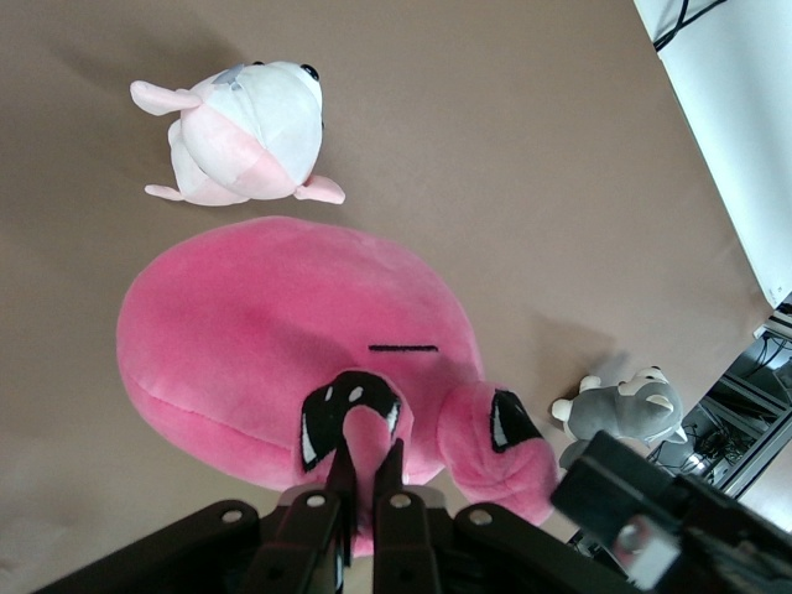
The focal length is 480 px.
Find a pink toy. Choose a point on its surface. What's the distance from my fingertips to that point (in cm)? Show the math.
Where the fingertips would meet: pixel (369, 483), depth: about 16.4 cm
Pink toy: pixel (276, 337), depth: about 19.4 cm
Ahead = object depth - fingertip depth = 19.4 - 16.4 = 3.0 cm
Right of the fingertips: about -4.0 cm
Down from the fingertips: about -4.8 cm
Total distance = sqrt(ahead^2 + right^2 + down^2) = sqrt(3.0^2 + (-4.0)^2 + (-4.8)^2) = 6.9 cm
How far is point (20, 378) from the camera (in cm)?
49.0
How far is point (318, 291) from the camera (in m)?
0.201
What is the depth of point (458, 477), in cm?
18.3
